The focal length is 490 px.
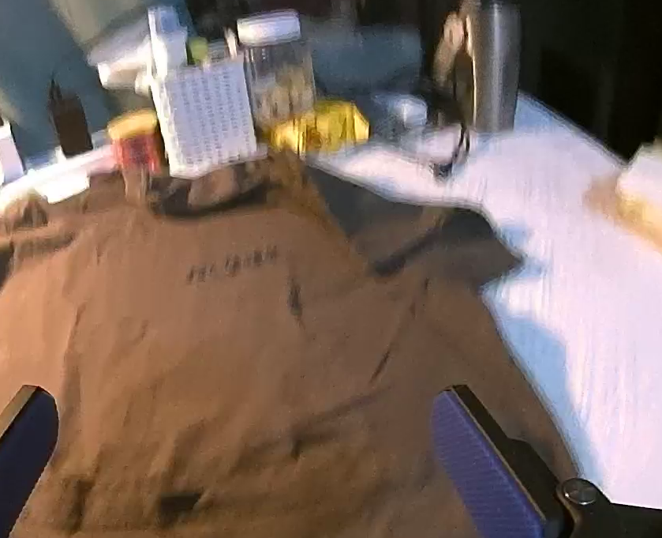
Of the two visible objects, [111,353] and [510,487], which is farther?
[111,353]

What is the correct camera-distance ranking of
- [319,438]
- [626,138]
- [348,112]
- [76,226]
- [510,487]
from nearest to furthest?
[510,487]
[319,438]
[76,226]
[348,112]
[626,138]

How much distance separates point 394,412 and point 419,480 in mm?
45

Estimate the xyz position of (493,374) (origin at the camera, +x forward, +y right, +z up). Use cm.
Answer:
(27.9, 10.0, -6.3)

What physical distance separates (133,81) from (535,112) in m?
0.503

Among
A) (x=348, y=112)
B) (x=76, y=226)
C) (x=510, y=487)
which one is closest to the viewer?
(x=510, y=487)

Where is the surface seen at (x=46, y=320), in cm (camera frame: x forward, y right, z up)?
(32.5, -21.6, -4.2)

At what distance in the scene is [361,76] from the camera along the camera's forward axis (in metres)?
0.652

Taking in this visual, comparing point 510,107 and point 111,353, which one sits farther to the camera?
point 510,107

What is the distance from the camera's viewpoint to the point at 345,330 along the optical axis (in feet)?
1.036

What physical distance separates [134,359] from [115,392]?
0.096ft

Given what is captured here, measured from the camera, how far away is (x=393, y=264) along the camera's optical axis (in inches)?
13.77

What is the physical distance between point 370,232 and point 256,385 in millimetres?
144

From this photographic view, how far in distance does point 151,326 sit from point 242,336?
68 millimetres

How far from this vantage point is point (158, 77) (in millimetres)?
428

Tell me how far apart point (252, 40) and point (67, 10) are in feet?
0.700

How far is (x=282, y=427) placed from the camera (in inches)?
10.20

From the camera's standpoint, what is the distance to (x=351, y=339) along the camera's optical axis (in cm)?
30.9

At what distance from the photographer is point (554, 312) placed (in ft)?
1.046

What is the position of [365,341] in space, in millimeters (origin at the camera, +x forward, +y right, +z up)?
(307, 23, -46)

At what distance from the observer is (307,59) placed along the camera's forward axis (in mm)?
474

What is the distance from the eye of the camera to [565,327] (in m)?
0.306

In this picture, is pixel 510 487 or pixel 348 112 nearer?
pixel 510 487
